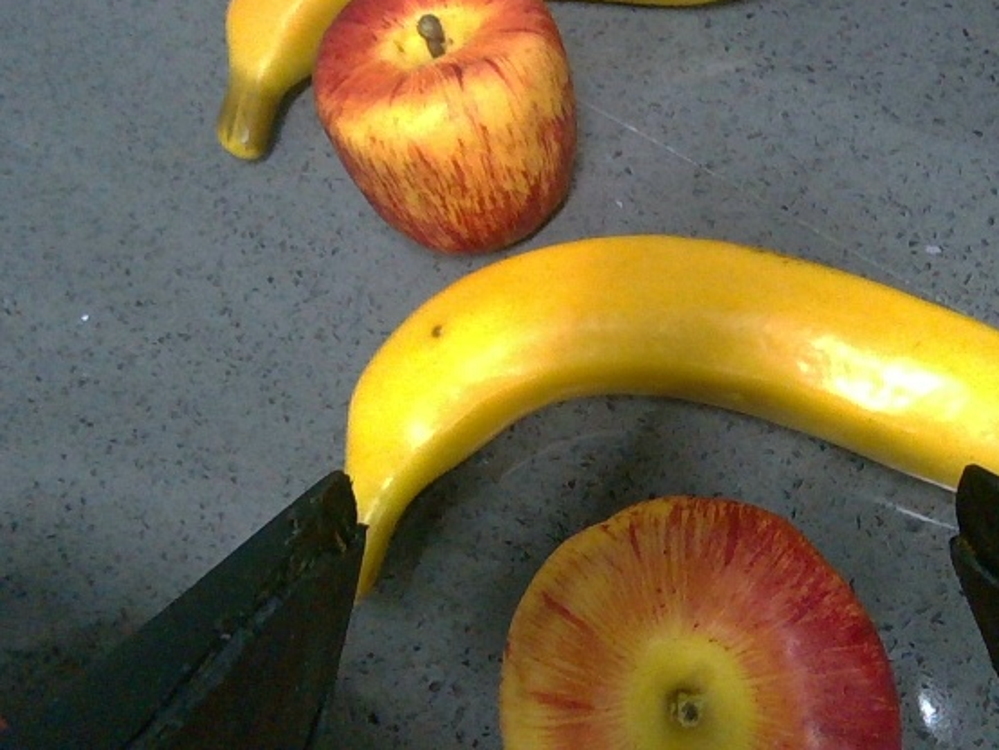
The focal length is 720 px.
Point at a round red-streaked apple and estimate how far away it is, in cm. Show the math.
Pixel: (700, 642)
Edges: (513, 623), (870, 623)
Apparent size = 870 - 513 = 357 px
Physical size ≈ 5.9 cm
Depth = focal length · physical size / apparent size = 720 · 5.9 / 357 = 11.9 cm
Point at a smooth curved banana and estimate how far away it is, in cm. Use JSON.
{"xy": [722, 345], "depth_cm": 16.3}
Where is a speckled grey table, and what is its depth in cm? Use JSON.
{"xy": [143, 338], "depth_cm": 22.8}
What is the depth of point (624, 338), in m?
0.17
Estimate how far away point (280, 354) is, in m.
0.22
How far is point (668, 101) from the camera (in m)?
0.23
